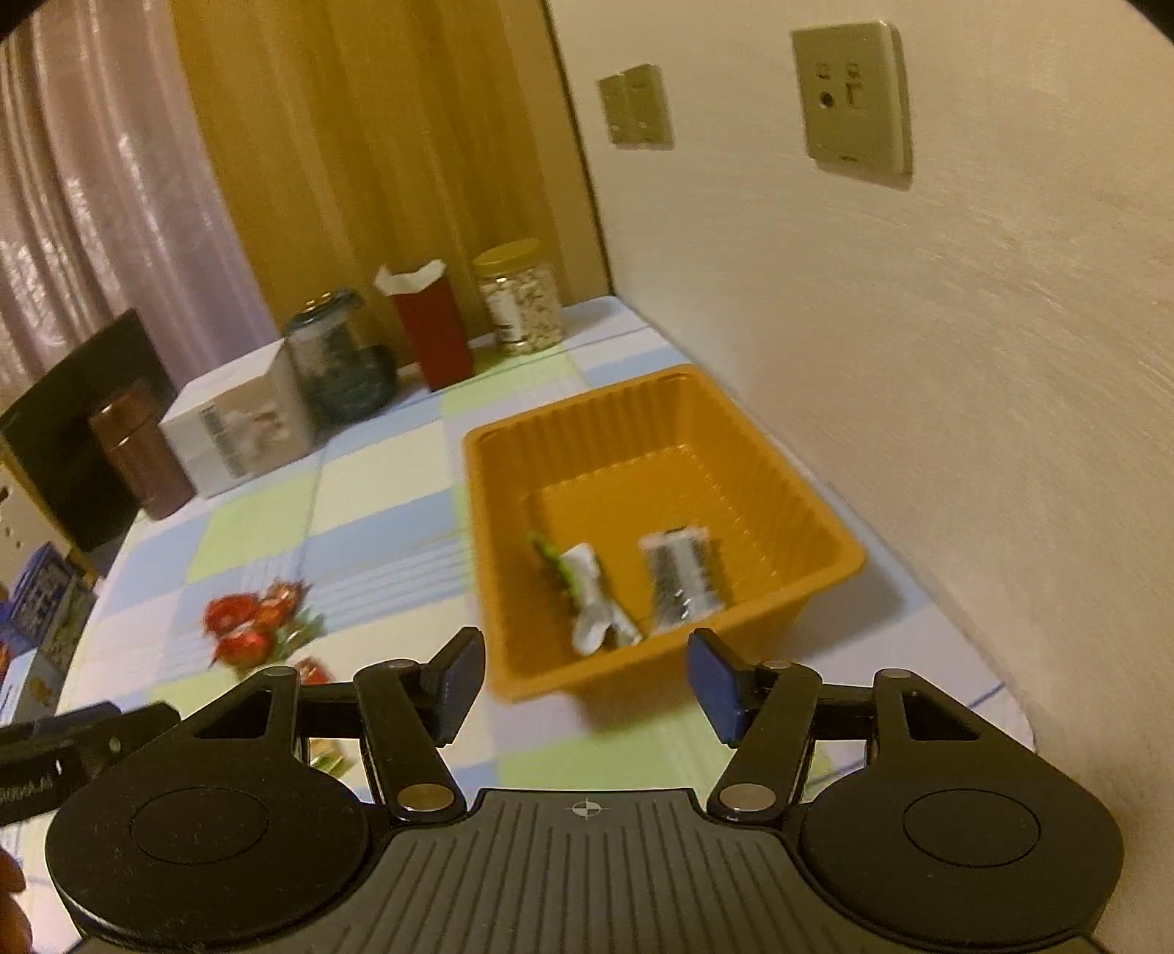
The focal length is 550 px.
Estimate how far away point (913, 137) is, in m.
0.19
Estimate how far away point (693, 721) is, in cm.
30.0
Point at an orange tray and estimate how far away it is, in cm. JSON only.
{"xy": [613, 465], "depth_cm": 49.5}
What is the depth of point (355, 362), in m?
0.66
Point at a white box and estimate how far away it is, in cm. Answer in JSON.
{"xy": [238, 422], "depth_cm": 61.1}
